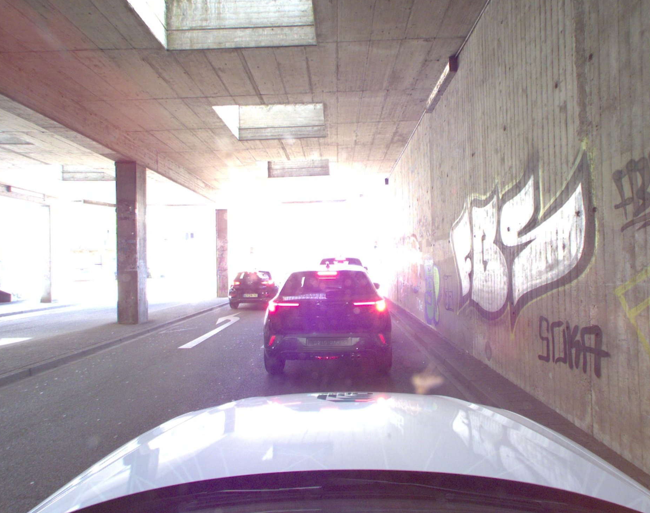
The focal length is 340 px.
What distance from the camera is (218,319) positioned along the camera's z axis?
32.2 feet

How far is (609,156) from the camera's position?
8.13 feet

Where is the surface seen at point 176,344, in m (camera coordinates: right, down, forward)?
(-2.85, 1.70, 6.72)

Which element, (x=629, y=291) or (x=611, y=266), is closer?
(x=629, y=291)

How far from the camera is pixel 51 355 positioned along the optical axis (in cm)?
577

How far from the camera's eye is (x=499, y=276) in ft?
14.0

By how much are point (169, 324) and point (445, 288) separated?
6.96 meters

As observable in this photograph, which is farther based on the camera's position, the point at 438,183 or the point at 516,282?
the point at 438,183

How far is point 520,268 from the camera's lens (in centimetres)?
374

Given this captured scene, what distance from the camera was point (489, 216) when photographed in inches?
177

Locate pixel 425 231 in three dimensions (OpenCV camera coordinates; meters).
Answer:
(2.39, -0.58, 7.91)

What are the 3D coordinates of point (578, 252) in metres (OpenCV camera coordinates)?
(2.17, -0.03, 2.80)

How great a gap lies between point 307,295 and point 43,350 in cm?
494

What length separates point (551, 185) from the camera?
316 centimetres

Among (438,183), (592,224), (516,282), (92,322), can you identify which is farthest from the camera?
(92,322)

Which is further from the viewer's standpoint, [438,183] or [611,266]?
[438,183]

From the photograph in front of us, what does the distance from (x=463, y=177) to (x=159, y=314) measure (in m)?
9.20

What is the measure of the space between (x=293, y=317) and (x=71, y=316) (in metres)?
10.5

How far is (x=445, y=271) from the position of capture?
642cm

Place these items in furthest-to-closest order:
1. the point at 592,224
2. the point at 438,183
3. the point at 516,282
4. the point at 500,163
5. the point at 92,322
1. the point at 92,322
2. the point at 438,183
3. the point at 500,163
4. the point at 516,282
5. the point at 592,224

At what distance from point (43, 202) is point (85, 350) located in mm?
13526

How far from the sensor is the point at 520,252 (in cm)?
373

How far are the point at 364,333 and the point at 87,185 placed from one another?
46.9 ft
